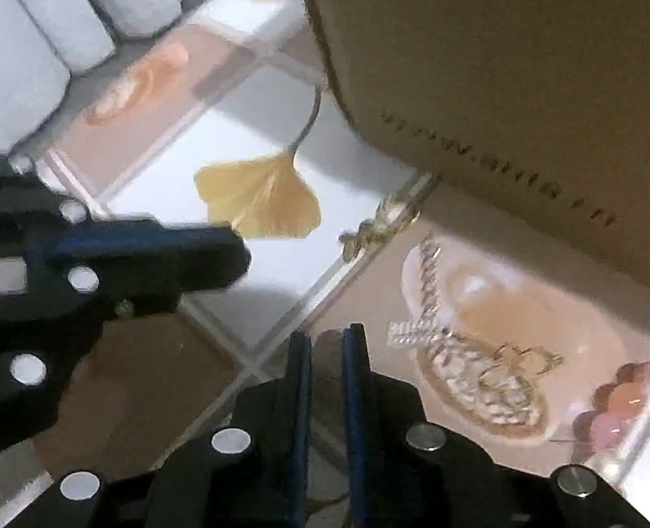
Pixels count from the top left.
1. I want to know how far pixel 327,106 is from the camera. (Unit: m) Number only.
0.174
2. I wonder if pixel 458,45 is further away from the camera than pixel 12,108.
nope
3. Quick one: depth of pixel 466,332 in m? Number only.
0.127
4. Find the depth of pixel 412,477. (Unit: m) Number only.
0.075
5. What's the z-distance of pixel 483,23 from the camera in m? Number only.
0.089
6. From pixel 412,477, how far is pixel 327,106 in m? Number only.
0.137
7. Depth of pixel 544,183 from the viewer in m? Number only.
0.116
